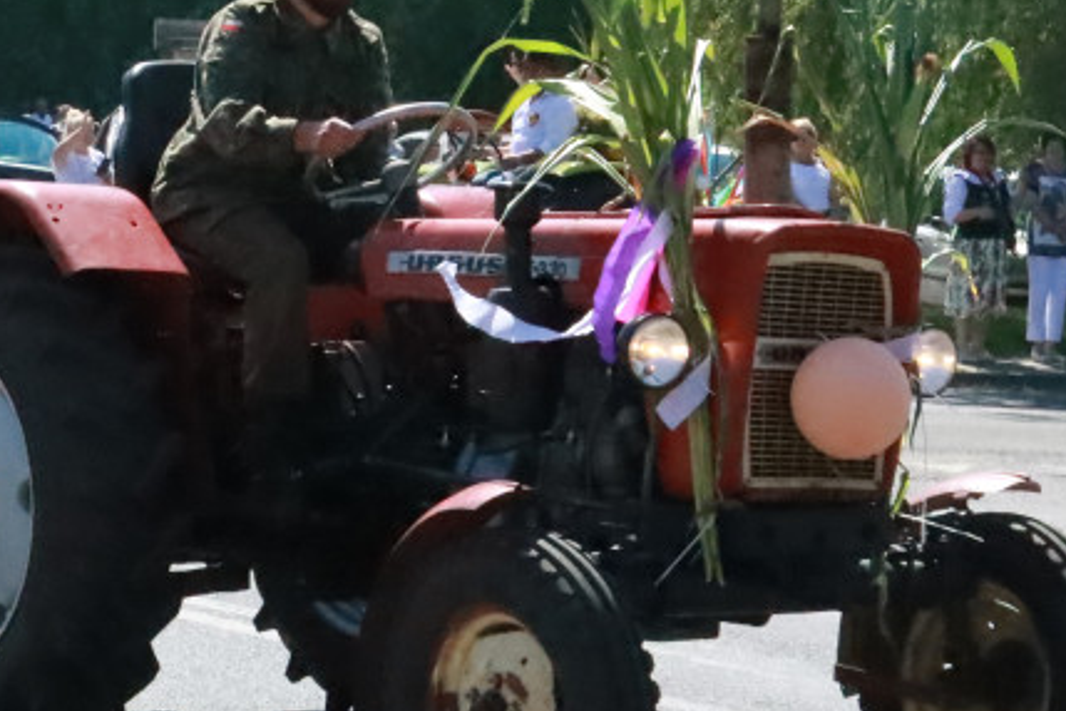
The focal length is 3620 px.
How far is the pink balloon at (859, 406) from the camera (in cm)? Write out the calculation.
Edges: (789, 399), (914, 399)
Real span ~ 24.8 cm
Span in the image = 914 - 789 = 125 px
Distance from the camera = focal length * real span / span in the image = 3620 * 24.8 / 125 = 718.2 cm
